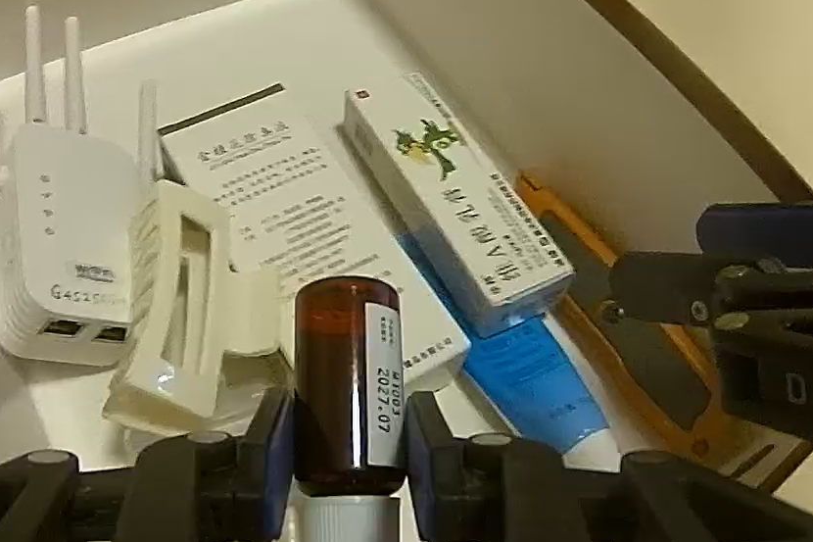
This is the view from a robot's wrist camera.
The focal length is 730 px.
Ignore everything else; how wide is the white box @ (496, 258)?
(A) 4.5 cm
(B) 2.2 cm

(A) 4.5 cm

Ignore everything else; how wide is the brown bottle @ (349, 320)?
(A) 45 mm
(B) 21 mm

(B) 21 mm

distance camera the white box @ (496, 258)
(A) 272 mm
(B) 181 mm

(A) 272 mm

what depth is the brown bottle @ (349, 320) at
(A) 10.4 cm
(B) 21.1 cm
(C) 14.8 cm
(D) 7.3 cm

(C) 14.8 cm

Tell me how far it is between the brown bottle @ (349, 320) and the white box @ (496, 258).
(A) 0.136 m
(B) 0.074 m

(A) 0.136 m

